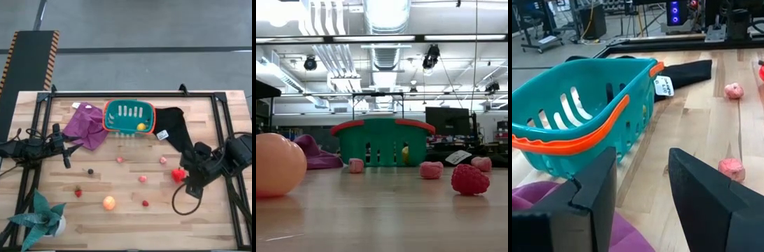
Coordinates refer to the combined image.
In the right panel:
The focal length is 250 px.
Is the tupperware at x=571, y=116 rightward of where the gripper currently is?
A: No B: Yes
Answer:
A
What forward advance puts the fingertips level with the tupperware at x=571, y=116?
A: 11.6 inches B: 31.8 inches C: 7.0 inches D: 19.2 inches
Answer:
A
